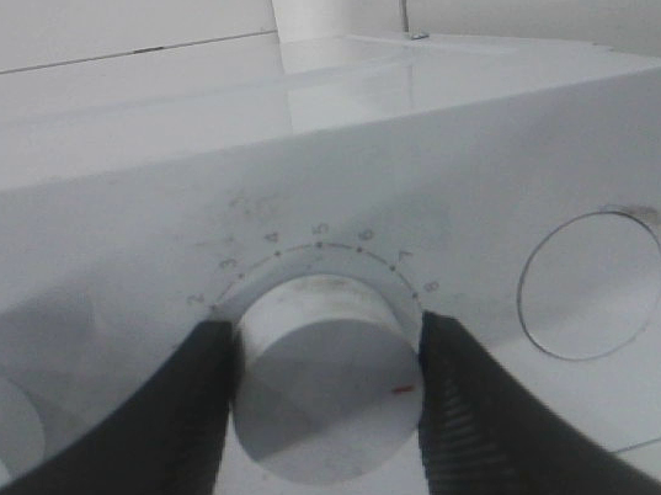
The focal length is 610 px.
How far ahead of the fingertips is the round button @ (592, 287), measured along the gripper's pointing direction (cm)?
2.0 cm
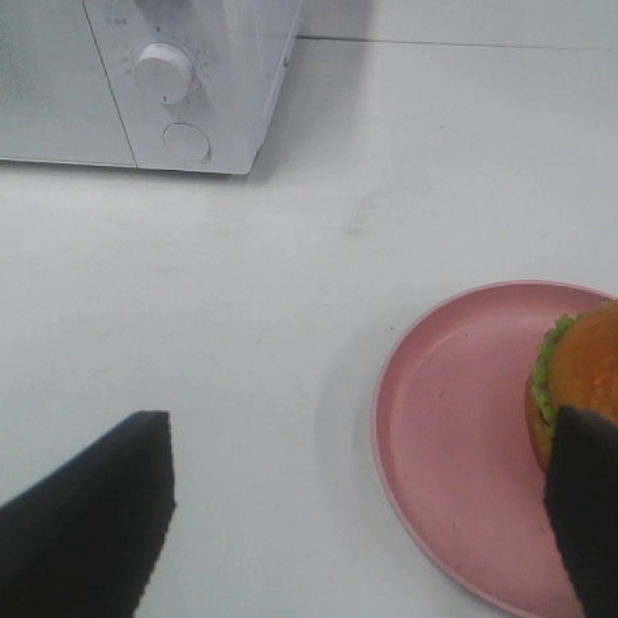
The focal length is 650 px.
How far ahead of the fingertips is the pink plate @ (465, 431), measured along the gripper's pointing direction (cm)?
22.6 cm
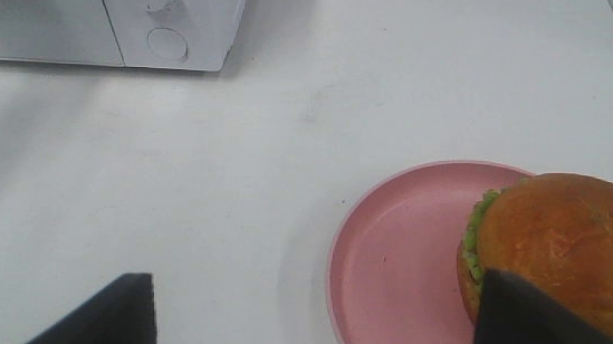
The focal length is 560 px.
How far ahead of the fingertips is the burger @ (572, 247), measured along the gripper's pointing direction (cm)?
15.1 cm
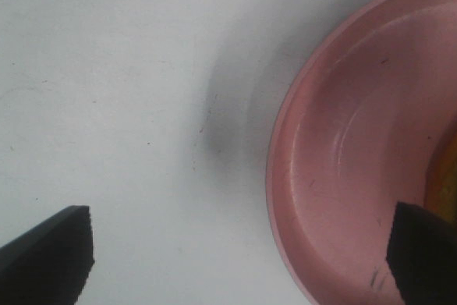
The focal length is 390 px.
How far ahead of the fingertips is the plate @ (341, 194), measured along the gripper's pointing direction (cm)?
9.8 cm
